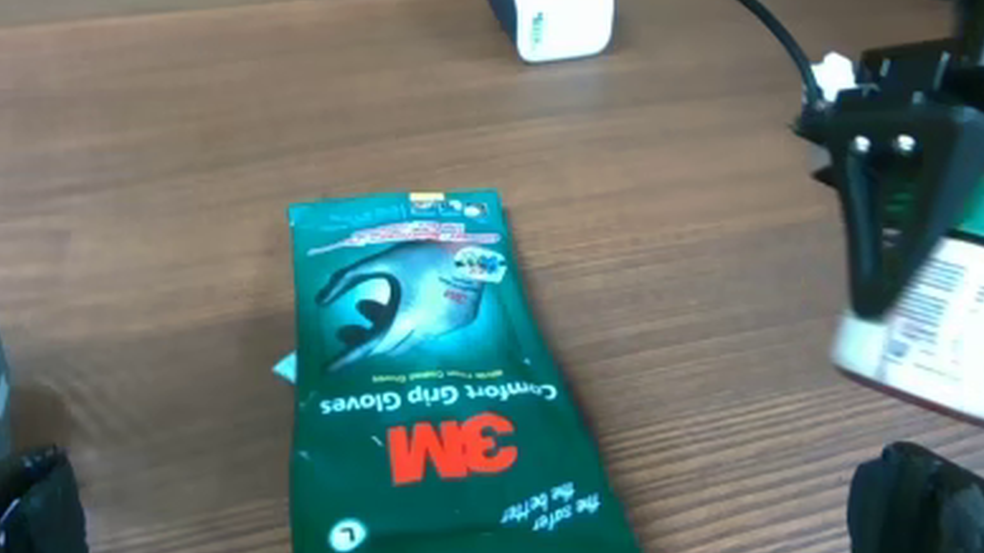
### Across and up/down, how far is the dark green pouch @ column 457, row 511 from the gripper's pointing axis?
It's 1.0 cm left and 19.4 cm down.

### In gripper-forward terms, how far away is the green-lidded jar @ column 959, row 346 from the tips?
Looks like 15.7 cm.

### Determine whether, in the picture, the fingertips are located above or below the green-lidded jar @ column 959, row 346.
The fingertips appear below the green-lidded jar @ column 959, row 346 in the picture.

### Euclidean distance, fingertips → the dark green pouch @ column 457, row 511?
26.3 cm away.

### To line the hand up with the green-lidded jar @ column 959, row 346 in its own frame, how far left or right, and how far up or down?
It's 16.3 cm right and 9.6 cm down in the gripper's frame.

